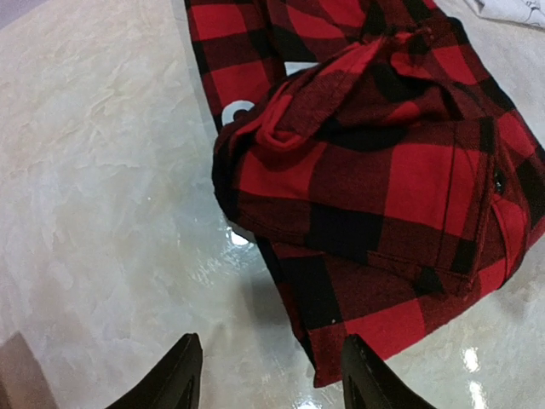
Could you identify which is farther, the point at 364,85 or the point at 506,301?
the point at 506,301

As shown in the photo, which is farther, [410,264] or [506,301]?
[506,301]

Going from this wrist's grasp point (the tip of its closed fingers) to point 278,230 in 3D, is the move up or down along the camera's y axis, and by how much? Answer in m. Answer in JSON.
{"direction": "up", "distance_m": 0.037}

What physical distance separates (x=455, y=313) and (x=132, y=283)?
194 millimetres

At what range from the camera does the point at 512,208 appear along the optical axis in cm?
12.7

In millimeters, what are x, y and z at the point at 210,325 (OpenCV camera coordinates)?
(-36, 76, 164)

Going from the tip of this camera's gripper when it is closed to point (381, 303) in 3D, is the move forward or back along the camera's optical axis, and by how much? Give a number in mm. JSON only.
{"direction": "forward", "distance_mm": 40}

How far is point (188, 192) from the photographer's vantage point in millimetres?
183

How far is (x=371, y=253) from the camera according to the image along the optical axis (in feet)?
0.46

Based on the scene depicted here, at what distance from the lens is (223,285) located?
171 millimetres

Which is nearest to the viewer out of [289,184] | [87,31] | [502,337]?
[289,184]

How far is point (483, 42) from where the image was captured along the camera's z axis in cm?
24.7

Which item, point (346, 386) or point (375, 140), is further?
point (375, 140)

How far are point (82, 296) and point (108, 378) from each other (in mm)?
59

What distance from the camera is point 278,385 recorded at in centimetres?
15.7

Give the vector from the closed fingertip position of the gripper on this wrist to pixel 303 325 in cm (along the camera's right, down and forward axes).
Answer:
(1.8, 1.8, 6.0)

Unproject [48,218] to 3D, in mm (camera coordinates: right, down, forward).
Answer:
(-164, 14, 171)

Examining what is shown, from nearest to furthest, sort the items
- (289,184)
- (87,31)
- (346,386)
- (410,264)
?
(346,386) < (410,264) < (289,184) < (87,31)

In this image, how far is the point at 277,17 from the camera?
0.17 m

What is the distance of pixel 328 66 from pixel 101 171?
0.16 m

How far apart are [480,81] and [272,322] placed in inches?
10.50

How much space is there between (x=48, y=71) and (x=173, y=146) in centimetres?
16.8

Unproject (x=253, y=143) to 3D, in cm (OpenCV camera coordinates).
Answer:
(-0.9, -3.0, 15.4)

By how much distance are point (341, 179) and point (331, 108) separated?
0.109 ft

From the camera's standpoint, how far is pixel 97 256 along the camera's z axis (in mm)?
168

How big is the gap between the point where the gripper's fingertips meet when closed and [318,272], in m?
0.06

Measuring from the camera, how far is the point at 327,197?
0.14m
